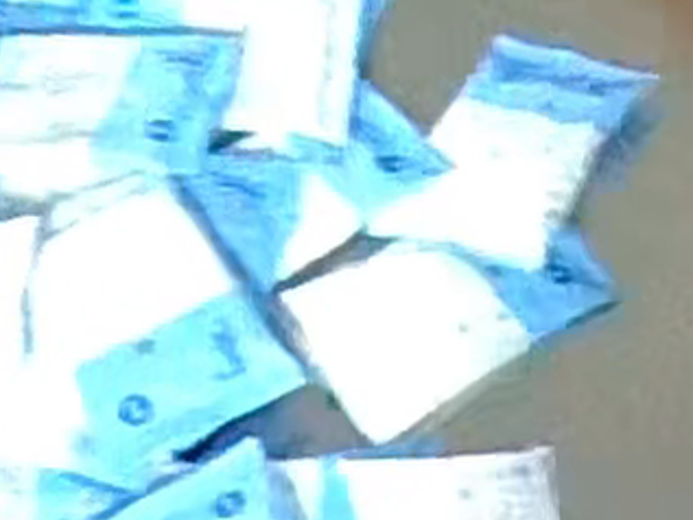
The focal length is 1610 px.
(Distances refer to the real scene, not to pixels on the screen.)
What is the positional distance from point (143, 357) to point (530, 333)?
16.9 cm

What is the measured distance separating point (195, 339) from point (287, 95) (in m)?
0.15

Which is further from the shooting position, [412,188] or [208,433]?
[412,188]

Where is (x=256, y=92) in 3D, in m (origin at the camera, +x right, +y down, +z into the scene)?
(-0.043, -0.081, 0.799)

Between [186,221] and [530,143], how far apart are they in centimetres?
16.7

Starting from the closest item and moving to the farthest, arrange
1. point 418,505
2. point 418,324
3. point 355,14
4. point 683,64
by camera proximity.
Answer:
point 418,505, point 418,324, point 355,14, point 683,64

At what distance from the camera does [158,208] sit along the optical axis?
745 mm

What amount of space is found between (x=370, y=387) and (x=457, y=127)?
15.0 centimetres

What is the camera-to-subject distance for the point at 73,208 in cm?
74.4

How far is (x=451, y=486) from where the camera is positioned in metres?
0.65

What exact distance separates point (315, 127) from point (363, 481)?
0.21 meters

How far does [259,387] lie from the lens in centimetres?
69.6

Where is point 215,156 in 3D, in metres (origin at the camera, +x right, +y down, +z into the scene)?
(-0.060, -0.048, 0.758)

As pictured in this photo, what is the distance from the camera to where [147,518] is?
0.65 metres

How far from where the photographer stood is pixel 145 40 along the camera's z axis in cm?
81.4

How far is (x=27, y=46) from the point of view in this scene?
0.83 meters

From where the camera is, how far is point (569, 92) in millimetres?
790

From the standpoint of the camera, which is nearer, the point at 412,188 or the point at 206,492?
the point at 206,492

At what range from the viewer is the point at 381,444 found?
69.8cm

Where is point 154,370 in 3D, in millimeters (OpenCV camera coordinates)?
(-82, 47, 697)

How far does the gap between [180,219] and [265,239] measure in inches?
1.54

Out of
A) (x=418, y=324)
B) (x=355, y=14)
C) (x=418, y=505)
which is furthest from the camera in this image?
(x=355, y=14)

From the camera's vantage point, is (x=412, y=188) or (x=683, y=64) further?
(x=683, y=64)
